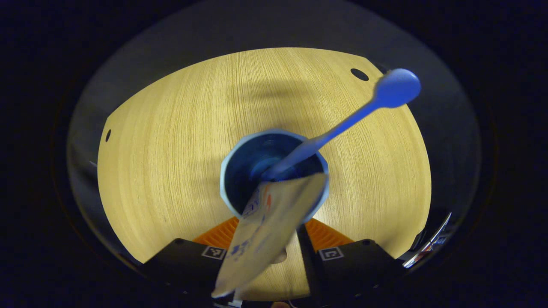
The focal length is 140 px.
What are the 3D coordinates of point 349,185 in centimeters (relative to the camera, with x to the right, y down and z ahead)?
(12.9, 5.7, 20.4)

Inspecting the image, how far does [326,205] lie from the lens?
19.7 cm

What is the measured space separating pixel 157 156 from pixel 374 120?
464 mm

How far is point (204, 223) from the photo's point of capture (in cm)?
18.8

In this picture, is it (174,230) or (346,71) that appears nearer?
(174,230)

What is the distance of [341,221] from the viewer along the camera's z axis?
7.58 inches

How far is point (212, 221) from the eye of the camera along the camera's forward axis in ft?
0.624

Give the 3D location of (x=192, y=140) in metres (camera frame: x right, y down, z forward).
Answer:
(-0.145, -0.033, 0.213)

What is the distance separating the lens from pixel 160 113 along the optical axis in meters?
0.219

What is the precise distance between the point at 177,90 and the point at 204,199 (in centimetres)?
29.0

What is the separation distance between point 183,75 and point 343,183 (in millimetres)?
462

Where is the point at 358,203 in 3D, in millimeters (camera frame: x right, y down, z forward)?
(152, 96, 198)

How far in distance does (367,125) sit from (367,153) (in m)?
0.068

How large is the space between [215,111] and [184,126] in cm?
7.0

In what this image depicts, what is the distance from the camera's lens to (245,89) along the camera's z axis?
23.1cm

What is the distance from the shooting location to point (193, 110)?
22.2 cm

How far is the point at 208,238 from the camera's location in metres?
0.075

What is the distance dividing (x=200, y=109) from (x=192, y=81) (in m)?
0.114

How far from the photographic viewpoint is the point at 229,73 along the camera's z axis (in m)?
0.240
